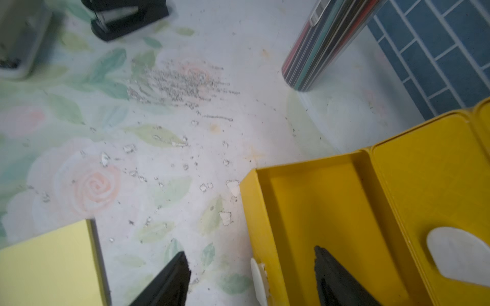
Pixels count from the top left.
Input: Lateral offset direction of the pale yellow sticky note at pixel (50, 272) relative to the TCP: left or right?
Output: left
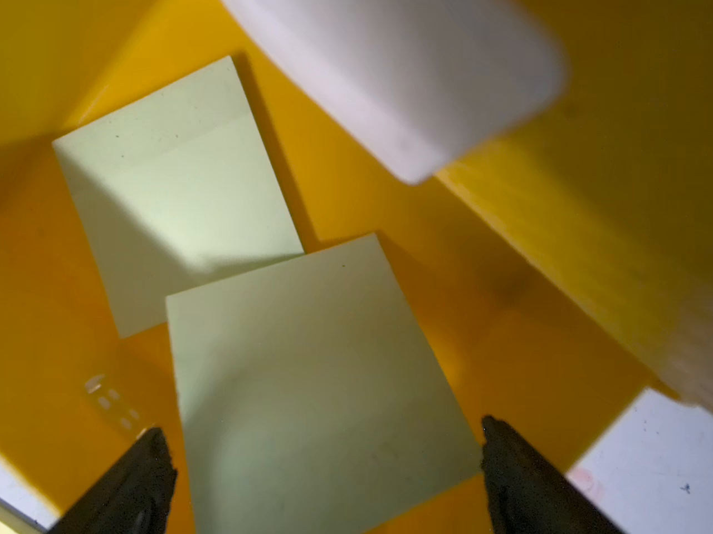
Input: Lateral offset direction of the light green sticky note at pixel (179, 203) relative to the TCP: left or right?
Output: left
